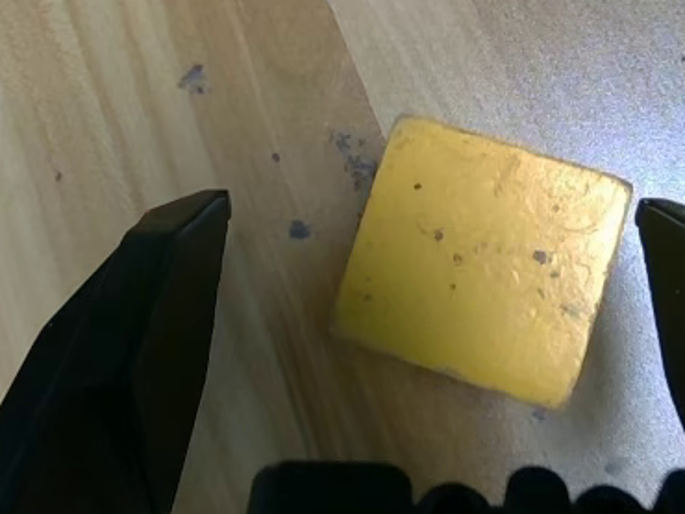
* **camera-to-pixel <674, 97> distance (cm):** 14.7
* **more remote of pixel <669, 330> and pixel <82, 346>:** pixel <669, 330>
* **lens-to-pixel <182, 76> distance (cm):** 17.0
* **pixel <495, 10> distance to camera (cm):** 15.6
* **less depth (pixel <182, 348> vs pixel <669, 411>):** pixel <182, 348>
* **spatial distance pixel <82, 346> to pixel <495, 10> (cm):** 11.6
